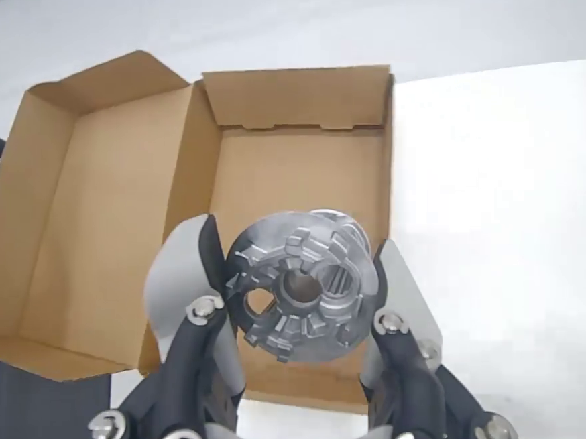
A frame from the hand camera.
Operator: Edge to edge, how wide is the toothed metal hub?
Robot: 2.1 inches
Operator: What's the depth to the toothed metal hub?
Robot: 4.3 inches
